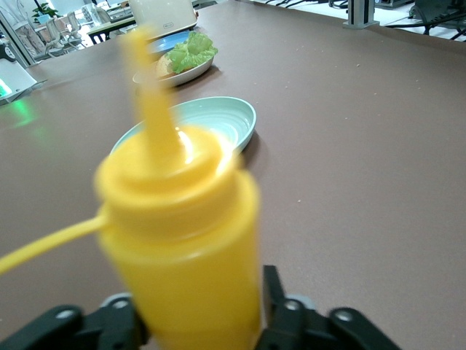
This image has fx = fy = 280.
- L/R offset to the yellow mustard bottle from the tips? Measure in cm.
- 0.6 cm to the left
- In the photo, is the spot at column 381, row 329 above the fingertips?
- no
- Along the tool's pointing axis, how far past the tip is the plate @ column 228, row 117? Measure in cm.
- 25.3 cm
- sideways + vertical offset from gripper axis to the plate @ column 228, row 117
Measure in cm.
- 0.5 cm to the right / 11.5 cm up
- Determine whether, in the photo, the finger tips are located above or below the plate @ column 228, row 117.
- below
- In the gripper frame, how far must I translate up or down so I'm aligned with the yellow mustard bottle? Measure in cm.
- 5.2 cm up
